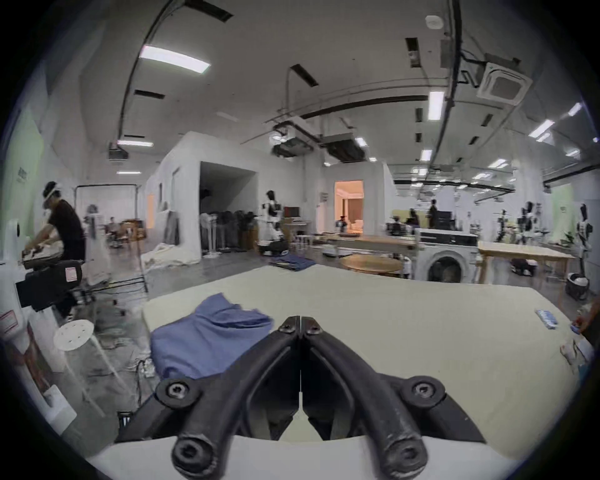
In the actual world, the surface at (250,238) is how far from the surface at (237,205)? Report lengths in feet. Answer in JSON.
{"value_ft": 4.7}
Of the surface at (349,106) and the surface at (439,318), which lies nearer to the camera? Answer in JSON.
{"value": "surface at (439,318)"}
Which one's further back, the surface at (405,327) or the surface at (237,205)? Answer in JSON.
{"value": "surface at (237,205)"}
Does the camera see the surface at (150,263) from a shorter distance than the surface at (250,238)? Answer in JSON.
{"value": true}
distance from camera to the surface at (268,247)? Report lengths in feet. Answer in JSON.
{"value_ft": 13.0}
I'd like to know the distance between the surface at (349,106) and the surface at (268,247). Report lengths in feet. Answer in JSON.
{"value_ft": 12.7}
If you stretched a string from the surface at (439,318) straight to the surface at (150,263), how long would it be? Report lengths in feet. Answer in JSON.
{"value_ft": 12.9}
